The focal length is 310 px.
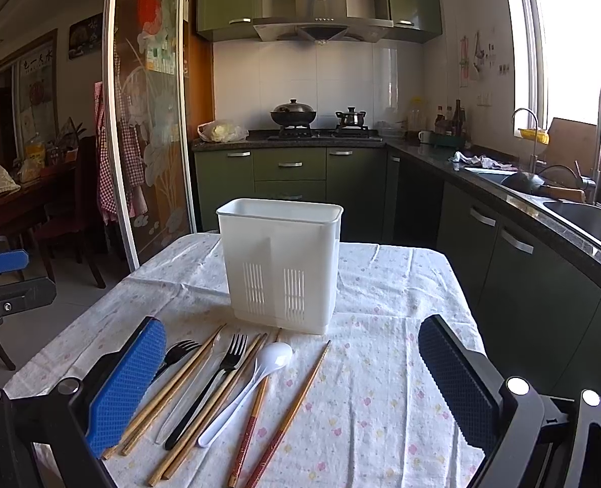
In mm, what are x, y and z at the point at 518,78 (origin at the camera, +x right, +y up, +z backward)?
(1130, 833, -1134)

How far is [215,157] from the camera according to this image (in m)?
1.91

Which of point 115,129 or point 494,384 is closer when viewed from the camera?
point 494,384

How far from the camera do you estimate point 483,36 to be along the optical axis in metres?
1.30

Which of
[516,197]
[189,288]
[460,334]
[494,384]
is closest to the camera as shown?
[494,384]

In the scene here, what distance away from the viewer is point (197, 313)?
1.414ft

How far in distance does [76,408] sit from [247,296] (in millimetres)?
338

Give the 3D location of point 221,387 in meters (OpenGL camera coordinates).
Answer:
(-0.084, -0.155, -0.303)

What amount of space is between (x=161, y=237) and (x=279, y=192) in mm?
815

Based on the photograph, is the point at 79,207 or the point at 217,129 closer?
the point at 79,207

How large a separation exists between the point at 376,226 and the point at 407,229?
54.3 cm

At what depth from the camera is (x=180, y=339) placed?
37.8cm

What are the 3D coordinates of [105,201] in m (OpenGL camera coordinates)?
(-1.005, 0.215, -1.371)

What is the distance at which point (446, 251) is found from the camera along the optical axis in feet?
3.57

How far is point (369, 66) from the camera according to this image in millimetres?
2143

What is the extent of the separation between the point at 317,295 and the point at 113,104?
3.841ft

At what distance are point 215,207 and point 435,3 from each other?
2190 millimetres

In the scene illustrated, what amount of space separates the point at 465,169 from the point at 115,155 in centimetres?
137.5

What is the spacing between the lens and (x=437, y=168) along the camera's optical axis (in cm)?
110.2

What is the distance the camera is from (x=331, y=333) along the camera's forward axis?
39.1 centimetres

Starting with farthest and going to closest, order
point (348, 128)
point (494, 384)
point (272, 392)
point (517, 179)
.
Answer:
point (348, 128)
point (517, 179)
point (272, 392)
point (494, 384)

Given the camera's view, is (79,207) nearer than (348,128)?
Yes

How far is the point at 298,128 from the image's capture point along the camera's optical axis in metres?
2.12
